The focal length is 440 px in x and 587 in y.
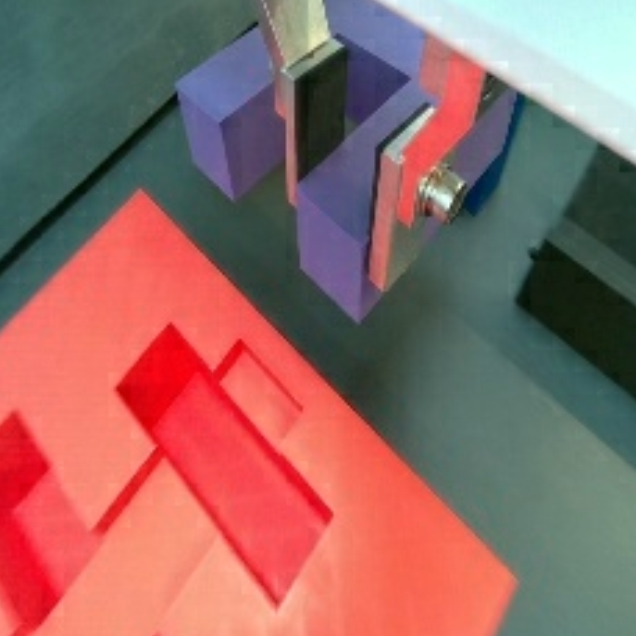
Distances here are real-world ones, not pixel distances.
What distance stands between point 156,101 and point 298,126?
0.243 m

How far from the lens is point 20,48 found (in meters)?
0.286

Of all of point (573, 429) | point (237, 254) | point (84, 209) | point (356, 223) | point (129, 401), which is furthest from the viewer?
point (84, 209)

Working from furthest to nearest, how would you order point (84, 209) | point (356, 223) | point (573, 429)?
point (84, 209) → point (573, 429) → point (356, 223)

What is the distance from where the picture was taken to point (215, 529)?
0.183 metres

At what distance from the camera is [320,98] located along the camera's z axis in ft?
0.450

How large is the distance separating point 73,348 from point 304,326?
0.403ft

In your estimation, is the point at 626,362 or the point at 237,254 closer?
the point at 626,362

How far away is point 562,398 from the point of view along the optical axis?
0.783 feet

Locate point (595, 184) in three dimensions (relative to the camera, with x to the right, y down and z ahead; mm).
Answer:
(170, -61, 261)

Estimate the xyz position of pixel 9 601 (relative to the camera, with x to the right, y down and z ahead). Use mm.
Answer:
(-121, 83, 172)

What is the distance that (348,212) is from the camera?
13.8 cm

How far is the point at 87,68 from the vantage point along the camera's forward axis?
0.307m

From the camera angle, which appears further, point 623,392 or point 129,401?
point 623,392

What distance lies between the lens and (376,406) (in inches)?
9.59

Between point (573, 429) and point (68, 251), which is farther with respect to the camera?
point (68, 251)

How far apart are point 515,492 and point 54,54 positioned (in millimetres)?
356

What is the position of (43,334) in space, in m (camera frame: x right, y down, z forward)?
(-0.134, 0.006, 0.211)

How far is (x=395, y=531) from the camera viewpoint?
169 mm

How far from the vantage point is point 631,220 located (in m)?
0.255

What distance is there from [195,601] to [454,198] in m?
0.142

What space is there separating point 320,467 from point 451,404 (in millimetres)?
96

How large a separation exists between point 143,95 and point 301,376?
0.234 meters
